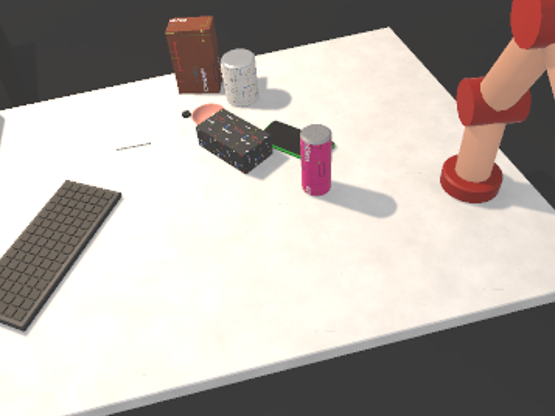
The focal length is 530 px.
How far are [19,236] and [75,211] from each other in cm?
10.7

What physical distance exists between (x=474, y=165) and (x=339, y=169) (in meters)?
0.236

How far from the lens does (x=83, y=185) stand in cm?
100.3

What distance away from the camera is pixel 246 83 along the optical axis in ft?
3.647

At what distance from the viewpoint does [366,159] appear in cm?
102.8

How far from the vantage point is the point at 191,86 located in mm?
1189

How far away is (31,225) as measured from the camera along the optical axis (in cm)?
93.5

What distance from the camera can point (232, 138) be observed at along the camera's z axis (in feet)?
3.316

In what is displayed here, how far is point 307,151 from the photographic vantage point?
88.9 centimetres

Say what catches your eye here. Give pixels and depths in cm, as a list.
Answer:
- box [235,140]: 100.7 cm
- can [316,159]: 89.5 cm
- keyboard [42,255]: 88.9 cm

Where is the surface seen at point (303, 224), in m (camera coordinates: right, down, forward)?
(0.045, 0.027, 0.929)

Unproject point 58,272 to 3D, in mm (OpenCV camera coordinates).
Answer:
(-369, 109, 867)

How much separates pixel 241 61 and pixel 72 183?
0.430m

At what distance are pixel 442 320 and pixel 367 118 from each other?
1.531 feet

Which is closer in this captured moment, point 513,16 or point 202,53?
point 513,16

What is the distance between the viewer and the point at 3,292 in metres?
0.842
